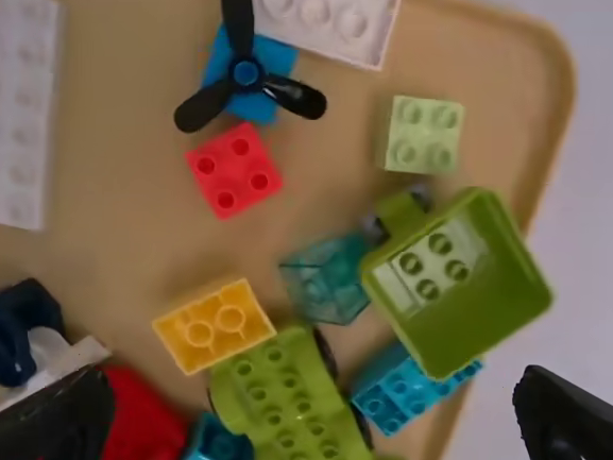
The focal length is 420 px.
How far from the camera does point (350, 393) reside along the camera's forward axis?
217 mm

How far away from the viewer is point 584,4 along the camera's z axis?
0.192m

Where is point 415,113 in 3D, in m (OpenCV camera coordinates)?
(0.047, -0.050, 0.179)

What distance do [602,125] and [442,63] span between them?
9.0cm

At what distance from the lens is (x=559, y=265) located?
0.223 meters

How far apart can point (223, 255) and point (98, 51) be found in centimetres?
10.6

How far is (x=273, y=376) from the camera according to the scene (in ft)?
0.655

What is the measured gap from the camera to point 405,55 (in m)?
0.189

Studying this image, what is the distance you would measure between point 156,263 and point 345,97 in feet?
0.399

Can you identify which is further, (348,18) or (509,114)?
(509,114)

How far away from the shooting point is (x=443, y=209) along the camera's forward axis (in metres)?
0.165

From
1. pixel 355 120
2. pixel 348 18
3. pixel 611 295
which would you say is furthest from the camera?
pixel 611 295

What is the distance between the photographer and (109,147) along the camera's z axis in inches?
7.49

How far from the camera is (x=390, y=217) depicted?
7.40 inches

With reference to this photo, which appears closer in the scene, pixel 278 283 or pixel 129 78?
pixel 129 78

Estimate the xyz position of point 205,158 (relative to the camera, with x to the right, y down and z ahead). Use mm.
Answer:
(-42, -30, 175)

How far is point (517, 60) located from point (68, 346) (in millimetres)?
251

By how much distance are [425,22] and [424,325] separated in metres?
0.138

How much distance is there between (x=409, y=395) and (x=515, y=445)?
0.099 meters

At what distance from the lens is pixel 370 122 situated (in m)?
0.196

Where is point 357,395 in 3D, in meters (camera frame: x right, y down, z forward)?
(0.026, 0.086, 0.212)

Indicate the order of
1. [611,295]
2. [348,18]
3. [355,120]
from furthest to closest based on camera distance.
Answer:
[611,295] → [355,120] → [348,18]
